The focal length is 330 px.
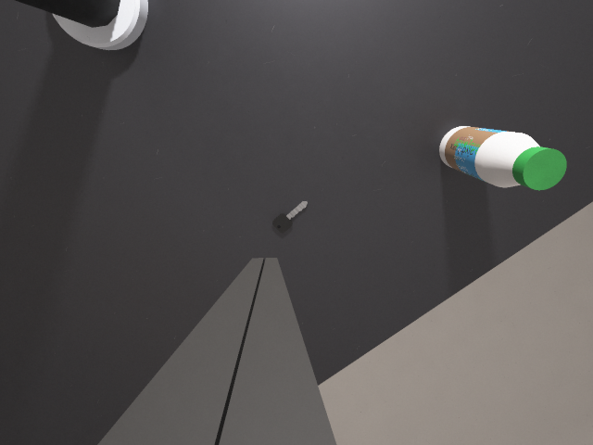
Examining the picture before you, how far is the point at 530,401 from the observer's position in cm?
149.7

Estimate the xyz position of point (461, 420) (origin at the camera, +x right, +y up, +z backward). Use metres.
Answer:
(0.785, -0.939, -1.544)

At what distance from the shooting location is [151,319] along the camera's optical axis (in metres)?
0.447

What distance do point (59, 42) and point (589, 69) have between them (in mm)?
543

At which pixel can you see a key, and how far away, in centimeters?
(286, 220), 39.0 centimeters

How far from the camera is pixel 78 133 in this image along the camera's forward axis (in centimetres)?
36.5

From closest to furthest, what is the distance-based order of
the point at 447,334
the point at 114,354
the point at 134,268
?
the point at 134,268 < the point at 114,354 < the point at 447,334

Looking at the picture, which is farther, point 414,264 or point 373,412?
point 373,412

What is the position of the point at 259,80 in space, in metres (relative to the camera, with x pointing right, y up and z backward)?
(-0.038, 0.149, -0.342)

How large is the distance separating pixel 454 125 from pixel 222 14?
266 millimetres

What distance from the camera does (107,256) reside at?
416 mm

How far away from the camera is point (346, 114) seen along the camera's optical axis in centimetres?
35.2

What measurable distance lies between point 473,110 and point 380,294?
0.788ft

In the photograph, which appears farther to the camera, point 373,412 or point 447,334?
point 373,412

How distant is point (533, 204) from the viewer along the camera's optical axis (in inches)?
14.98

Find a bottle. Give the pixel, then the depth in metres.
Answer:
(502, 158), 0.257 metres

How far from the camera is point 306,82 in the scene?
342 millimetres

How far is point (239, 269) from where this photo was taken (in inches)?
16.45

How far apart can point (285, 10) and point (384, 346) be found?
4.514 ft
